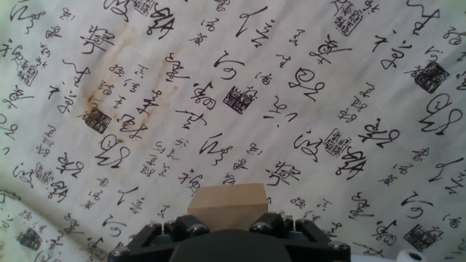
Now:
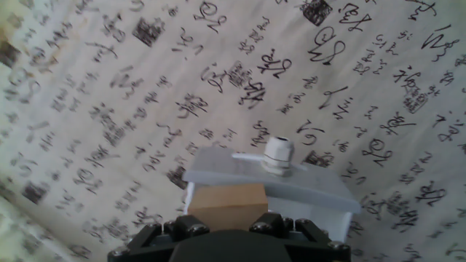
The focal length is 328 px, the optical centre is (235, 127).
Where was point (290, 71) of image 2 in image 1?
[397, 141]
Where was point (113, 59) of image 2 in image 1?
[202, 125]
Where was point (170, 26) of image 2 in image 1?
[263, 94]
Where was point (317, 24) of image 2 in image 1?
[431, 91]
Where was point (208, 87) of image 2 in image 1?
[301, 155]
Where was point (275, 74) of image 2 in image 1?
[379, 144]
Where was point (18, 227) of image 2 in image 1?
out of view
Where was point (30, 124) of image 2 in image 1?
[119, 188]
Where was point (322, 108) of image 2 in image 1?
[433, 181]
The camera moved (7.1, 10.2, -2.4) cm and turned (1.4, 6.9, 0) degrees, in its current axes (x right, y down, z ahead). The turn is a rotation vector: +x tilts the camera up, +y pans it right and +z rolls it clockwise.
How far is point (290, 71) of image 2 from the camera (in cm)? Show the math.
Match in image 1: (397, 141)
Lens distortion: small
Without the rotation = (397, 141) rotated by (-1.4, -6.9, 0) degrees = (351, 148)
Disparity in y = 148 - 71 = 77 px
Pixels from centre = 148 - 127 = 21 px
Depth = (focal length × move down - pixels from centre × move ahead) / disparity = (328 × 10.2 - 21 × (-2.4)) / 77 = (3345.6 - (-50.4)) / 77 = 3396 / 77 = 44.1 cm
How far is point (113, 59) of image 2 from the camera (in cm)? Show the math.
Match in image 1: (202, 125)
Lens distortion: small
Without the rotation = (202, 125) rotated by (-1.4, -6.9, 0) degrees = (161, 133)
Disparity in y = 133 - 59 = 74 px
Pixels from centre = 133 - 127 = 6 px
Depth = (focal length × move down - pixels from centre × move ahead) / disparity = (328 × 10.2 - 6 × (-2.4)) / 74 = (3345.6 - (-14.4)) / 74 = 3360 / 74 = 45.4 cm
